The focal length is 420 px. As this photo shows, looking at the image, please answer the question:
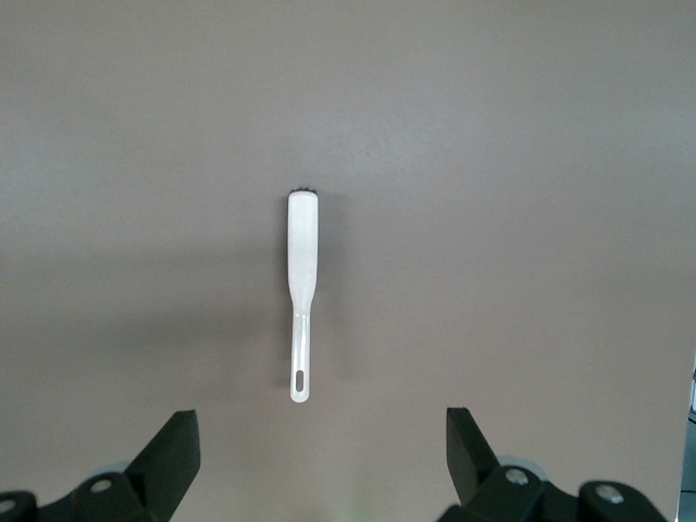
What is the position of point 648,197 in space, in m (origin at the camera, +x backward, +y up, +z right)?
(-0.637, 0.100, 0.455)

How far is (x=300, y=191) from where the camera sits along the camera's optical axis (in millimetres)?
549

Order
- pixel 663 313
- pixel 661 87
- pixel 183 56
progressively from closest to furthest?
pixel 183 56, pixel 661 87, pixel 663 313

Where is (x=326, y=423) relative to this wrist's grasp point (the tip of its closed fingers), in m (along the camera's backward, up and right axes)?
(-0.492, -0.192, -0.027)

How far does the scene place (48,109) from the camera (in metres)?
0.543

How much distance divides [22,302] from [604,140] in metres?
0.867

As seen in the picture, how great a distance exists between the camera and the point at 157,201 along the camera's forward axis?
577 millimetres

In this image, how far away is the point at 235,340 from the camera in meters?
0.621

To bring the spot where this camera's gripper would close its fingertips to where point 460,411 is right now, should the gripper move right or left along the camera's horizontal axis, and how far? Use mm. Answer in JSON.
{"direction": "right", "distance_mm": 48}

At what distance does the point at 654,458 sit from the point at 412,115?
2.341 feet

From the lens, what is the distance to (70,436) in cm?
62.3

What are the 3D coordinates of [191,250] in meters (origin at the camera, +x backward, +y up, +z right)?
(-0.594, 0.017, -0.224)

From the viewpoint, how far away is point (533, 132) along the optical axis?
1.980 ft

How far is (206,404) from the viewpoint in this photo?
633 mm

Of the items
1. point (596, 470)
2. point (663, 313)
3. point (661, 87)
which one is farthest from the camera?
point (596, 470)

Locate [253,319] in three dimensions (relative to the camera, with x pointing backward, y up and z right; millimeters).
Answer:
(-617, -83, -142)

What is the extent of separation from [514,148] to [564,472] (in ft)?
1.804

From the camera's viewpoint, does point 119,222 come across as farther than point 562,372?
No

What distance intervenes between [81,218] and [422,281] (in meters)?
0.488

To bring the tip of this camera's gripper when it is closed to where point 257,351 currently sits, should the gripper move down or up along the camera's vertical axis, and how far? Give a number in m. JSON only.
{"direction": "down", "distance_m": 0.073}

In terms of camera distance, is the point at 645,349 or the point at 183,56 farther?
the point at 645,349

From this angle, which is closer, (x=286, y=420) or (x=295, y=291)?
(x=295, y=291)

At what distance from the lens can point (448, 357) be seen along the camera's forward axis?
65.4 centimetres

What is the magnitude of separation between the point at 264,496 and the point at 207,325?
0.297 metres

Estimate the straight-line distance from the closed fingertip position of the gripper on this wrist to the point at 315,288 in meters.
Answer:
0.456

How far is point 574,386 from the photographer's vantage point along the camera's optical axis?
0.684 metres

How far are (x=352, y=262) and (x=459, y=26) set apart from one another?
0.356m
